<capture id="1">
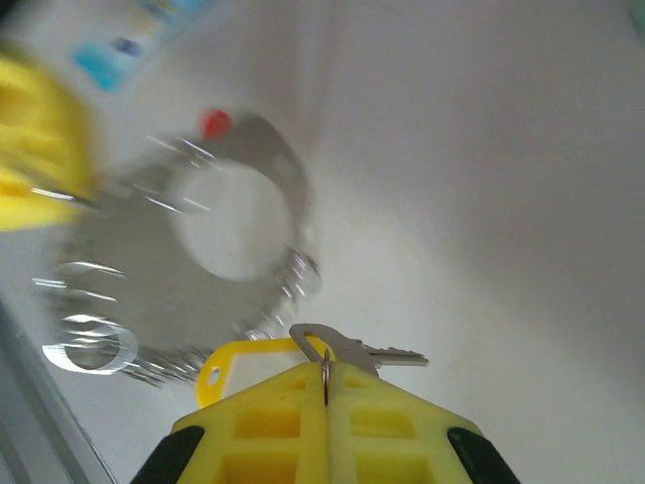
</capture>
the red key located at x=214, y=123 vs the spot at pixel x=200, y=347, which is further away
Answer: The red key located at x=214, y=123.
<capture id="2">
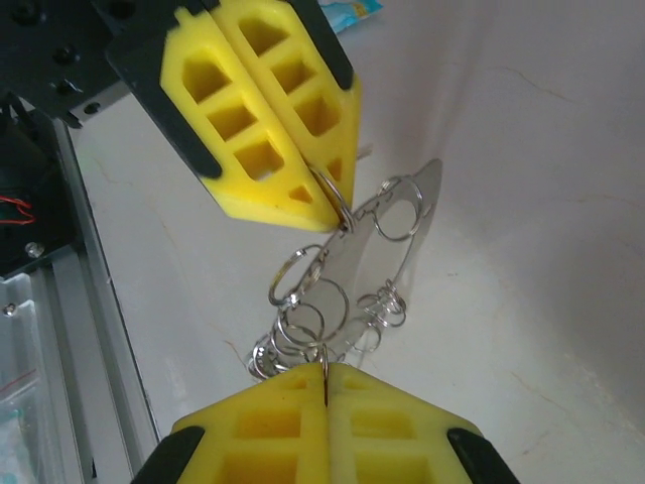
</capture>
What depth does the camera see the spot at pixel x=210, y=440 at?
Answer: 6.0cm.
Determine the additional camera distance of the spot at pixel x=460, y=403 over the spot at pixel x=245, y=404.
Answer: 17.2cm.
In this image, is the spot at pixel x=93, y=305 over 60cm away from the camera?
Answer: Nope.
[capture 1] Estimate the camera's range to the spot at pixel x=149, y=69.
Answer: 39.1cm.
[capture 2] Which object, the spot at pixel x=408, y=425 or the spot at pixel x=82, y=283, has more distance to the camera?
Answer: The spot at pixel x=82, y=283.
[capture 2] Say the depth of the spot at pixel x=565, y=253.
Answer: 28.3cm.
